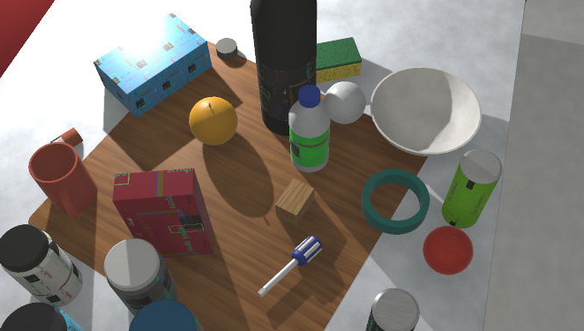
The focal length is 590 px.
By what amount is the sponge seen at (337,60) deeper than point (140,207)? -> Approximately 26.6cm.
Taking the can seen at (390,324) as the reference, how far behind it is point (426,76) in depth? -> Approximately 31.6cm.
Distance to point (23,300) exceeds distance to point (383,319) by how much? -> Approximately 16.3cm.
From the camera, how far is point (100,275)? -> Approximately 82.9cm.
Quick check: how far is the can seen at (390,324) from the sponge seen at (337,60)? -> Approximately 48.4cm.
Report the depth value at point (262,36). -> Approximately 77.8cm.
